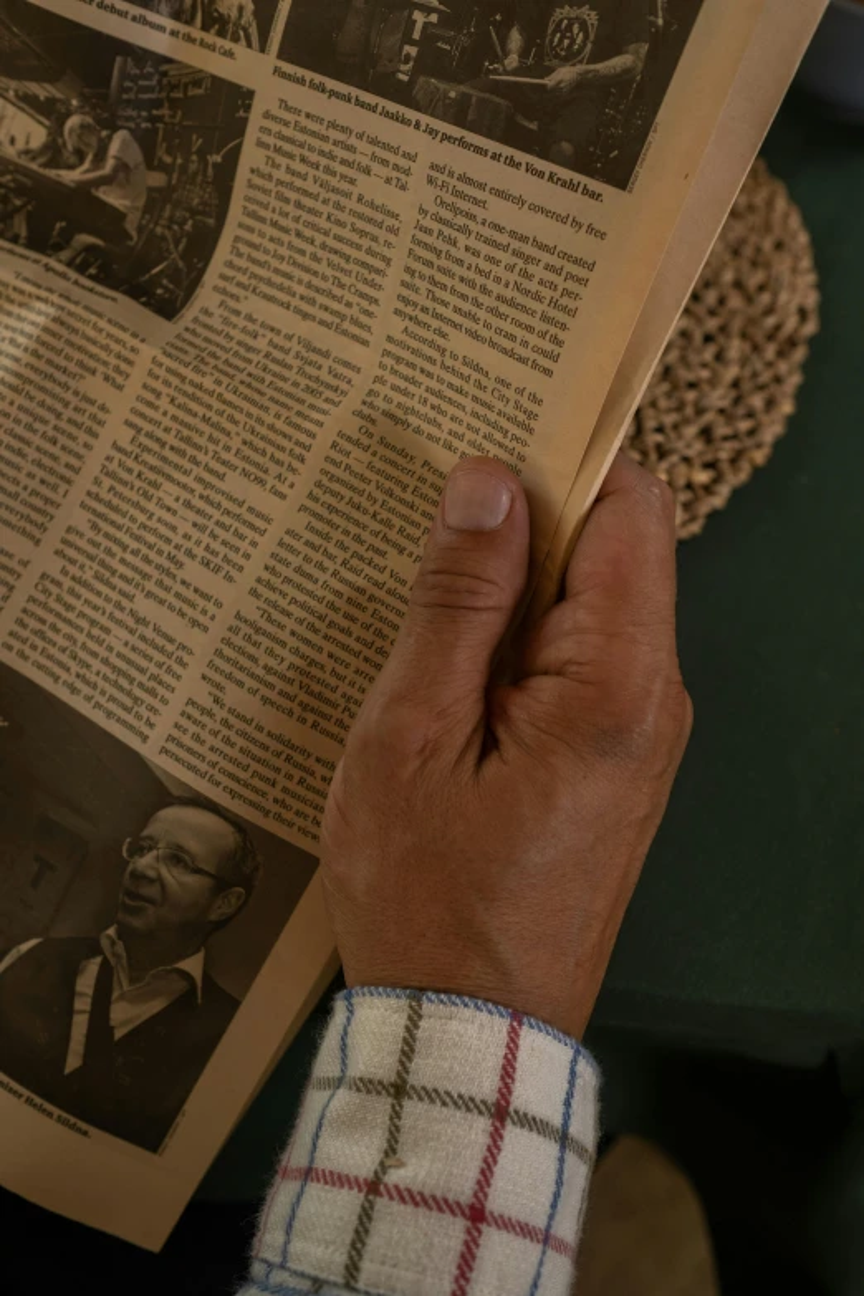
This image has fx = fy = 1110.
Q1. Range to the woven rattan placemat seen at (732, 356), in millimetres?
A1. 436

